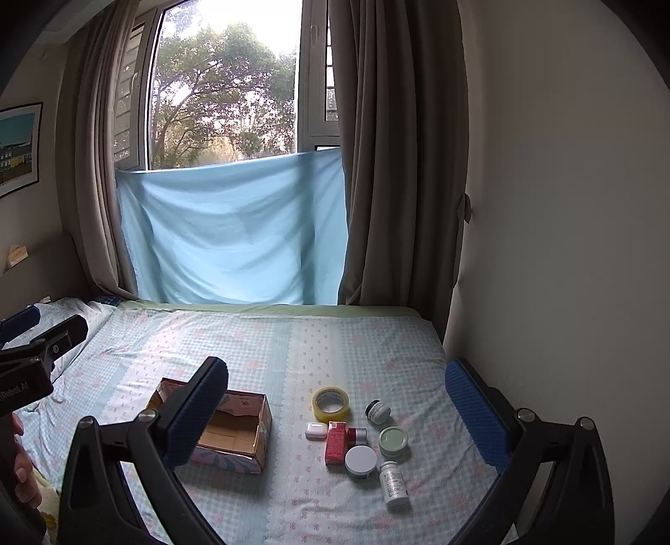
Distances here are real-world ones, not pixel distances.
Quick check: how far is the spot at (161, 310) from the spot at (178, 111)? Tell me briefly.
101.0 cm or so.
is the camera less than 45 cm away from the spot at (161, 310)
(yes/no)
no
What distance separates the spot at (281, 490) from the spot at (228, 247)? Tell me briefly.
Just about 108.3 cm.
Range to the spot at (328, 390)? Answer in a sentence.
The camera is 65.6 cm from the spot at (328, 390).
If I'm looking through this camera, how far away is the spot at (386, 156)? Tell me briefly.
About 79.9 cm.
whether the spot at (228, 247) is farther from the viewer than the spot at (281, 490)
(yes/no)
yes
